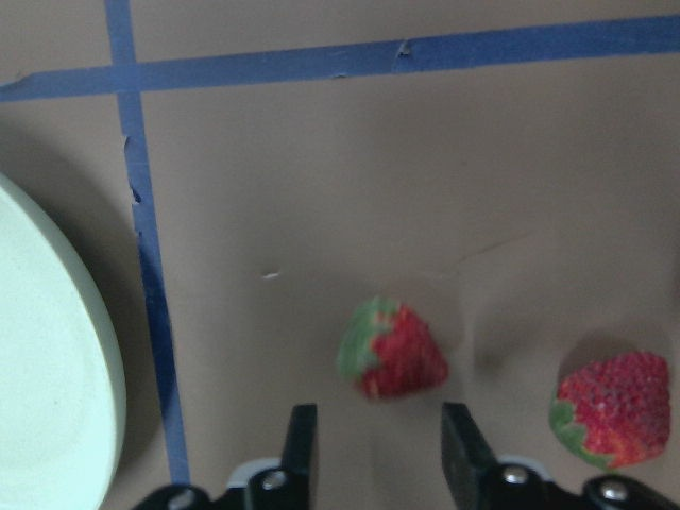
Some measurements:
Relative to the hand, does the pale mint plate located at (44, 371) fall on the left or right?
left
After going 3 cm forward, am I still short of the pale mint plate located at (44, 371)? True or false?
True
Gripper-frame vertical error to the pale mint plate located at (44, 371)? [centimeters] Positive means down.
-0.4
